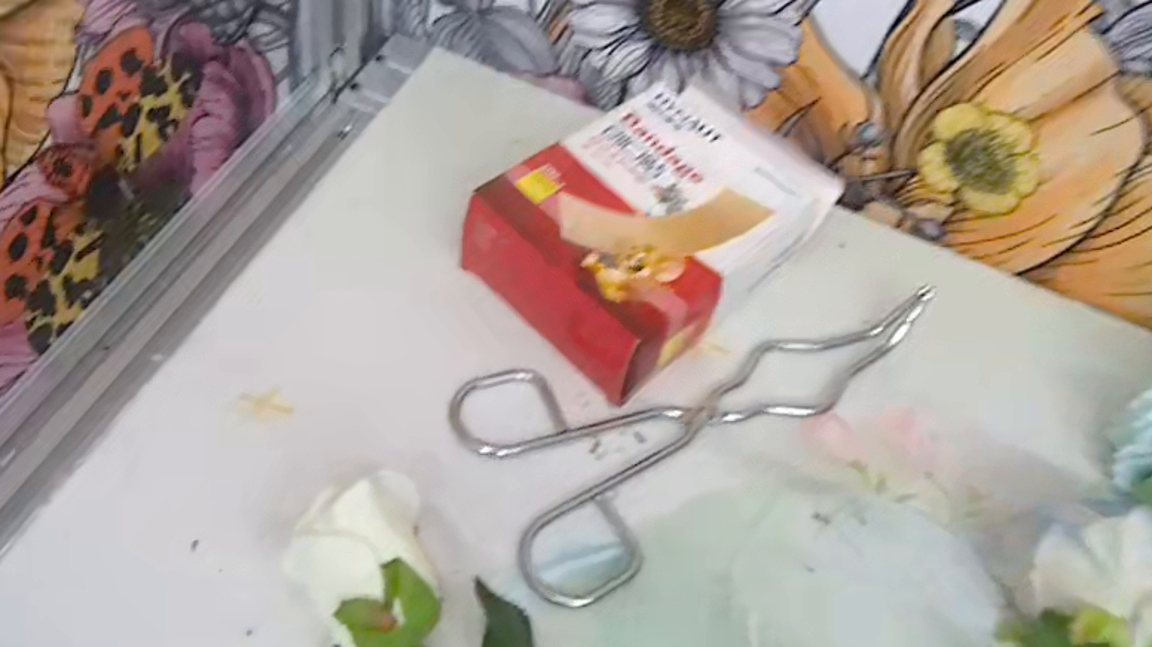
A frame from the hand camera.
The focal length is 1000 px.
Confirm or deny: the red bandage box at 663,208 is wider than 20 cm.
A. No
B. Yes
A
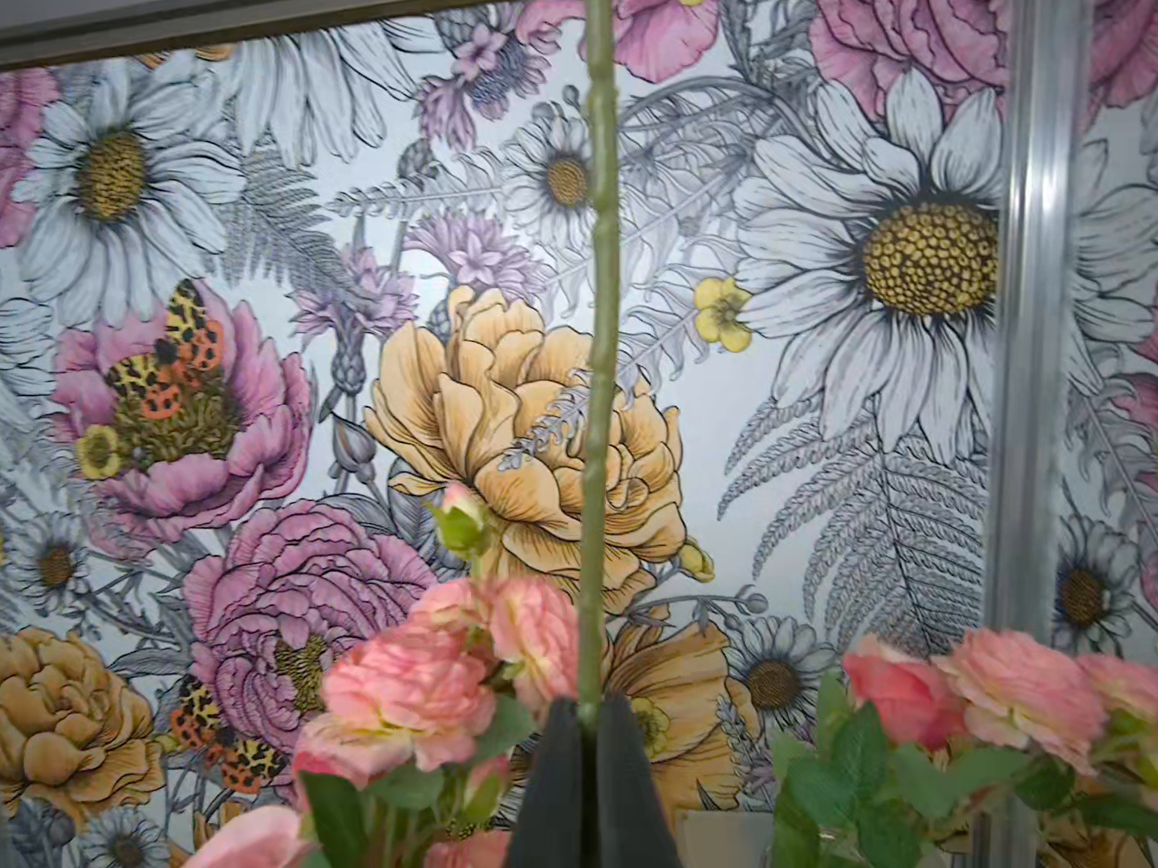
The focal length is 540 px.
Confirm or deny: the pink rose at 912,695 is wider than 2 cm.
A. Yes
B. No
A
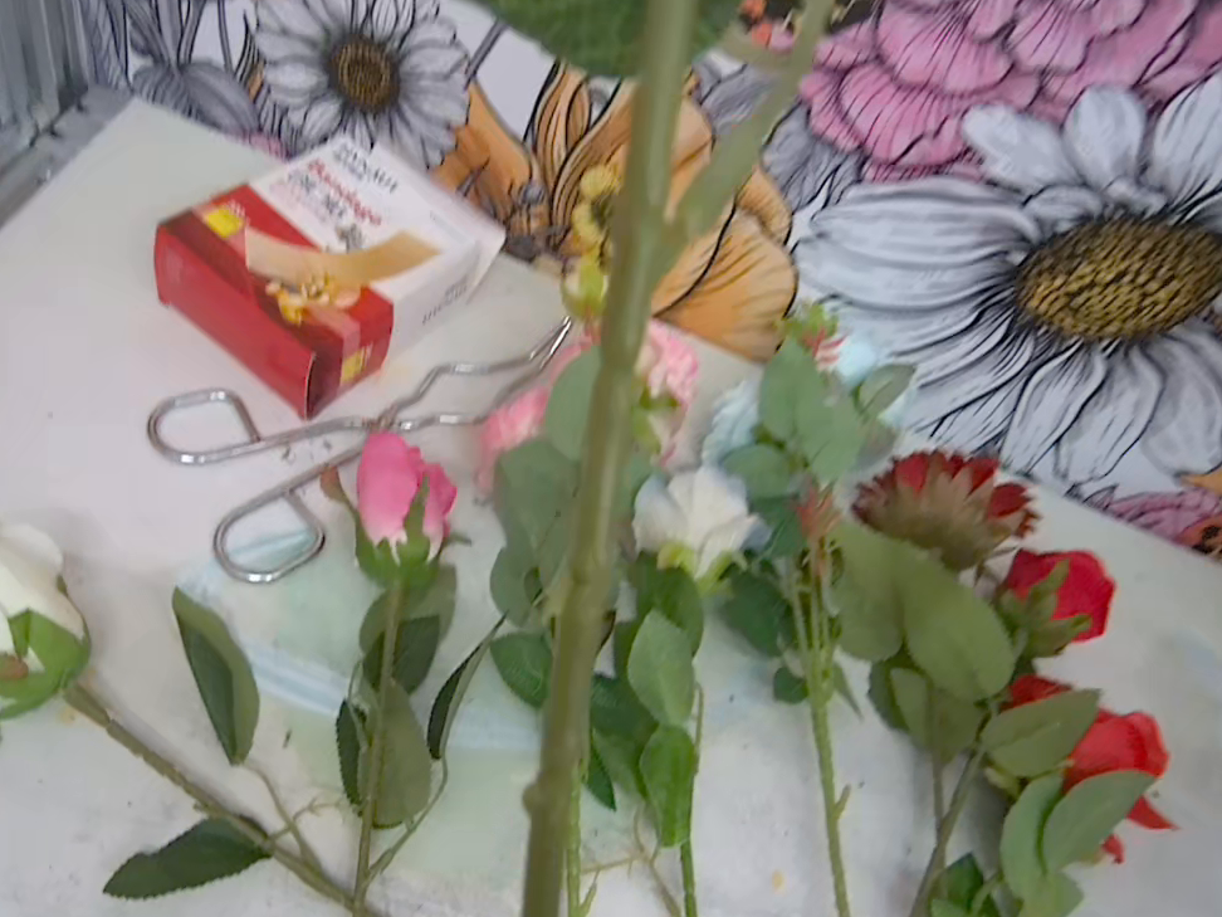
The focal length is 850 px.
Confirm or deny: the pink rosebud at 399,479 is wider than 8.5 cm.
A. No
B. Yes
A
